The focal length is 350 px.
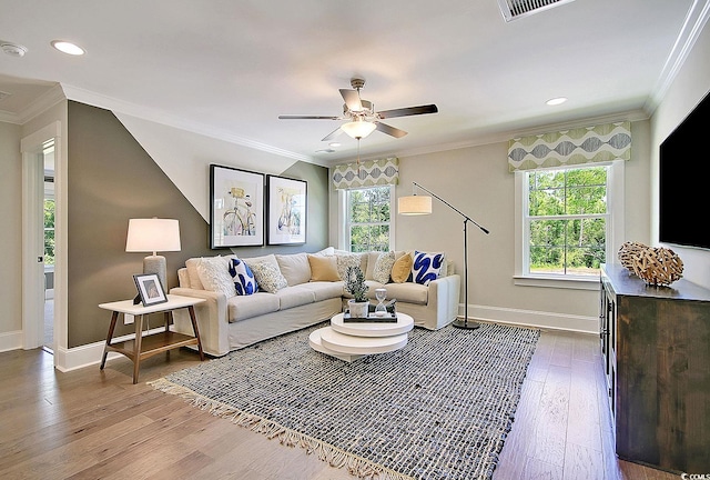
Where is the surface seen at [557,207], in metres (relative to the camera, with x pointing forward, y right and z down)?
(4.36, 2.52, -0.41)

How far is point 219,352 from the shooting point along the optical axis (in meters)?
3.30

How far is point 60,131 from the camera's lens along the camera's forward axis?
10.3 ft

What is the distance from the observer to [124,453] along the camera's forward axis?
1.88 m

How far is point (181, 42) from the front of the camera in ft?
7.78

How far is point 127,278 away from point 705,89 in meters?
4.78

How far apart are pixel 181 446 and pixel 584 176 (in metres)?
4.74

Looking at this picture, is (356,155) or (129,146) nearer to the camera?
(129,146)

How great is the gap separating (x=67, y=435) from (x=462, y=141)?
195 inches

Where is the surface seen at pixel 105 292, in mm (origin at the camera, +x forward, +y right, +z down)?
(3381, -2406, 509)

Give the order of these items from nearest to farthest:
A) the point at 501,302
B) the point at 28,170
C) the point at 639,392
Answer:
the point at 639,392 → the point at 28,170 → the point at 501,302

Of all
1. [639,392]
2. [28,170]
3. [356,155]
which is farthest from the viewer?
[356,155]

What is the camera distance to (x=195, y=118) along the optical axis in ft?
13.0

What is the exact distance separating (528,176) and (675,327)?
10.3 ft

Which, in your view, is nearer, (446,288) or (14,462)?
(14,462)

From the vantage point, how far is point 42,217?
378 cm

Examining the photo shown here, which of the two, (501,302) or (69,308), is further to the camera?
(501,302)

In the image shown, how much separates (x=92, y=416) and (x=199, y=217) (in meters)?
2.41

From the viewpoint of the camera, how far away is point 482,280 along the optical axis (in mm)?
4809

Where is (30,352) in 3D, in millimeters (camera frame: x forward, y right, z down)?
(3570, -3310, 1149)

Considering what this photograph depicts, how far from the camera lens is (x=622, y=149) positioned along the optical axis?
382cm

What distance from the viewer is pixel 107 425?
7.13 feet

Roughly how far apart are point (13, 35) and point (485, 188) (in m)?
4.74
